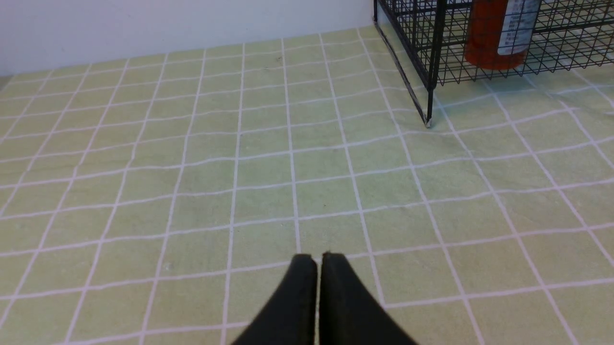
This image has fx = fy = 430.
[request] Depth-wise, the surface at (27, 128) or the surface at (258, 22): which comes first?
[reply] the surface at (27, 128)
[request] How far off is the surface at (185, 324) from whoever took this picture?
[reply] ~25.5 cm
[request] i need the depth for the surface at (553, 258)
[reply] ~26.9 cm
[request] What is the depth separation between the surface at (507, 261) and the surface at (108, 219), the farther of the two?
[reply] ~5.4 cm
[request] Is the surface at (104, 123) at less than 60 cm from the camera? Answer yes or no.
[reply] yes
